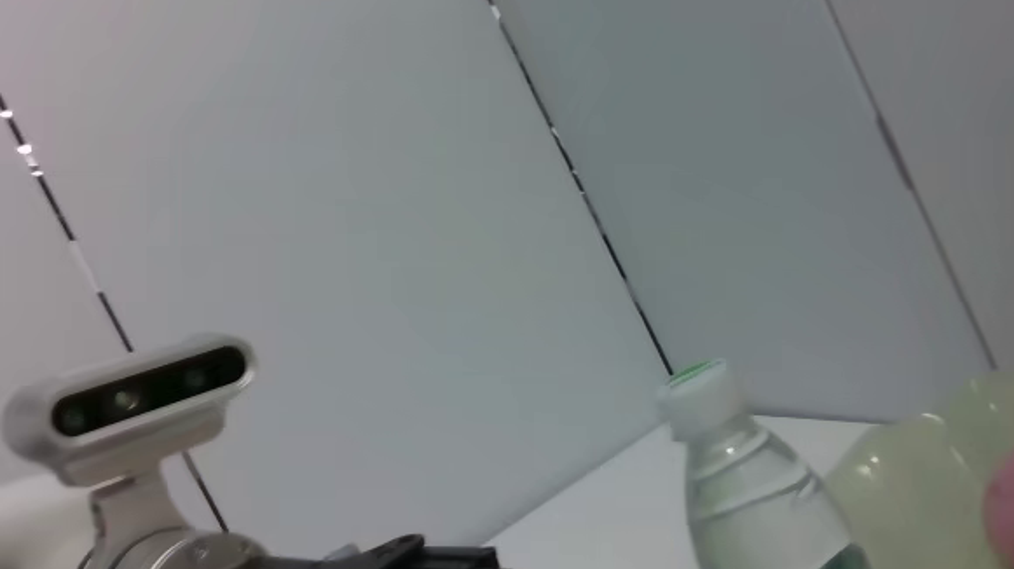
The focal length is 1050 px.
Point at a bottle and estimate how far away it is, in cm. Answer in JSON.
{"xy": [768, 522], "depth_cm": 38.6}
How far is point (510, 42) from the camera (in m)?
0.970
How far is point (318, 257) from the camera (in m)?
0.889
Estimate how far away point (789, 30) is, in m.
0.649
